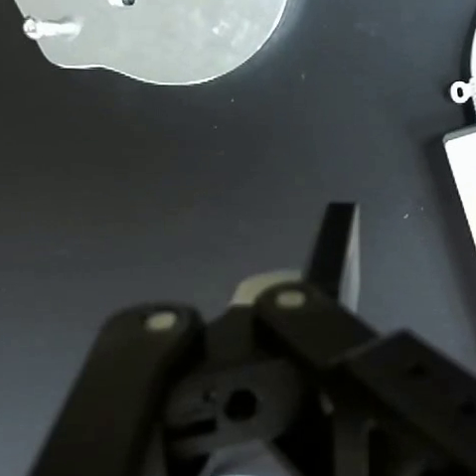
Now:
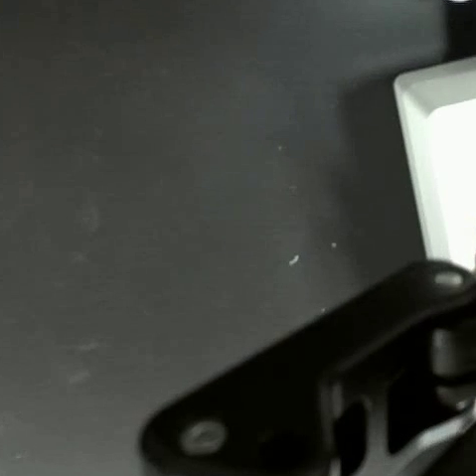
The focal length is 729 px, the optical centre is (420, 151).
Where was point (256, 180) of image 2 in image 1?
[391, 181]
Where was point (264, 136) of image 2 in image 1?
[393, 162]
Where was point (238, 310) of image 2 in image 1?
[388, 238]
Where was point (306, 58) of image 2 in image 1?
[406, 130]
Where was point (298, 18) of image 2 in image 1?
[402, 115]
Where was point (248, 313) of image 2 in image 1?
[392, 239]
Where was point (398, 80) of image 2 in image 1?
[444, 137]
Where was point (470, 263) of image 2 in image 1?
[473, 205]
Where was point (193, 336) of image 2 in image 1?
[370, 250]
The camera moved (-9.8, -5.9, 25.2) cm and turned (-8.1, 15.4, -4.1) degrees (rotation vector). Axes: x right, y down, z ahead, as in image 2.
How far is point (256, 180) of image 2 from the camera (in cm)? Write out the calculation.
Match in image 1: (391, 181)
Lens distortion: small
With the camera's turn undone = (391, 181) rotated by (8.1, -15.4, 4.1) degrees = (188, 66)
Disparity in y = 66 - 180 = -114 px
Pixels from centre = 66 - 151 = -85 px
Depth = (focal length * move down - pixels from centre * move ahead) / disparity = (729 * (-5.9) - (-85) * 25.2) / (-114) = (-4301.1 - (-2142)) / (-114) = -2159.1 / (-114) = 18.9 cm
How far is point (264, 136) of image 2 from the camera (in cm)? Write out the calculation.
Match in image 1: (393, 162)
Lens distortion: small
With the camera's turn undone = (393, 162) rotated by (8.1, -15.4, 4.1) degrees = (192, 47)
Disparity in y = 47 - 136 = -89 px
Pixels from centre = 47 - 151 = -104 px
Depth = (focal length * move down - pixels from centre * move ahead) / disparity = (729 * (-5.9) - (-104) * 25.2) / (-89) = (-4301.1 - (-2620.8)) / (-89) = -1680.3 / (-89) = 18.9 cm
